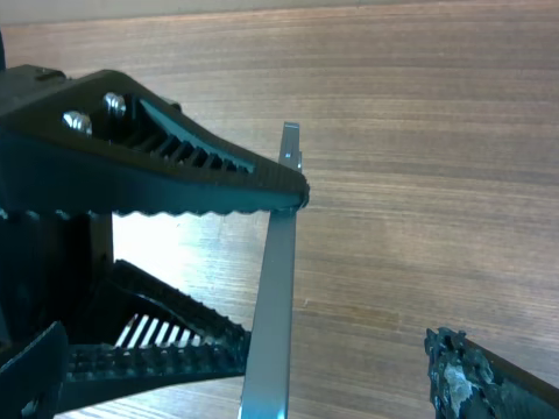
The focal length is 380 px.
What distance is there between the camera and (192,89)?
48.9 centimetres

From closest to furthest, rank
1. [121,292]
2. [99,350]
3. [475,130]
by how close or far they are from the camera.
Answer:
[99,350] → [121,292] → [475,130]

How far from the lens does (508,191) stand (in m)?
0.39

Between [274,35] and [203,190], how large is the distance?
17.95 inches

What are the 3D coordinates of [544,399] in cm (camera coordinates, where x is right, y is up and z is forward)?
(4.3, -3.1, 6.5)

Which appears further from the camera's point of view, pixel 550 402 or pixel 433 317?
pixel 433 317

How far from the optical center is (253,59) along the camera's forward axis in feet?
1.60

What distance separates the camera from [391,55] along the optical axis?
0.46m

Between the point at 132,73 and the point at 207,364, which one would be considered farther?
the point at 132,73

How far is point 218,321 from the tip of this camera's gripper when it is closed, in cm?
6.9

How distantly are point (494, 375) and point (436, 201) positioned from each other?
1.123ft

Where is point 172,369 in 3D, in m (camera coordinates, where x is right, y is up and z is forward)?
(-0.040, -0.059, 0.137)

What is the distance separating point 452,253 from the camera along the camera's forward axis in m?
0.38

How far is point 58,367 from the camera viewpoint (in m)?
0.09

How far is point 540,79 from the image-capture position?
419mm

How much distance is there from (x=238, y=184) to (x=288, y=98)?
14.93 inches

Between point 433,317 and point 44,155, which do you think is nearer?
point 44,155

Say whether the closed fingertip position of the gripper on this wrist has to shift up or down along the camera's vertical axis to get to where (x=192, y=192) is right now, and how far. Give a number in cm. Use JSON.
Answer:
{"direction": "up", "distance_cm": 3.9}

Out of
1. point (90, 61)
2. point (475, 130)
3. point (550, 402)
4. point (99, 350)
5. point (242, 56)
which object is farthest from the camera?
point (90, 61)

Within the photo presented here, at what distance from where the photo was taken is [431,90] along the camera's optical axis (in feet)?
1.43

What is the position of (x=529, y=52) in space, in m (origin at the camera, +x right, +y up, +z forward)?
(0.271, 0.171, 0.432)

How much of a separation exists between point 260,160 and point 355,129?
337 mm

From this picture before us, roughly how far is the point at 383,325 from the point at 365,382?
0.05 m

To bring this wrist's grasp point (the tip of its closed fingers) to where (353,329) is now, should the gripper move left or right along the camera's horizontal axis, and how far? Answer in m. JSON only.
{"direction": "right", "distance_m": 0.078}

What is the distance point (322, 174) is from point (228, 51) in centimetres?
22.0

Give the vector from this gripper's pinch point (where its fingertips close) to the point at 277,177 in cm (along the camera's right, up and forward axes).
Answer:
(0.7, 4.4, 1.9)

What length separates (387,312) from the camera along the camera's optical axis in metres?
0.37
